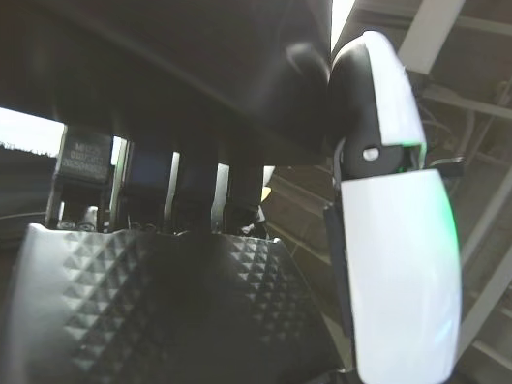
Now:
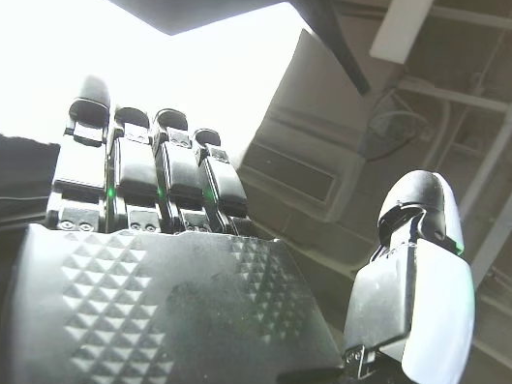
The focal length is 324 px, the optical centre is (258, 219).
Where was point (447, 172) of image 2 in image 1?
[470, 181]
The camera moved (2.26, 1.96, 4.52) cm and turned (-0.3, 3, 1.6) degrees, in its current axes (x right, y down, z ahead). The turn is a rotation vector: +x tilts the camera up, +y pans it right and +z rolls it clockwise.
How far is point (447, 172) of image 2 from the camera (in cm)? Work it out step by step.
Match in image 1: (470, 181)
Lens distortion: small
Without the rotation = (470, 181) rotated by (0.3, -3, -1.6) degrees = (446, 175)
Parallax in y = 175 - 172 = 3 px, too small to triangulate
Depth by eye ≈ 215.8 cm
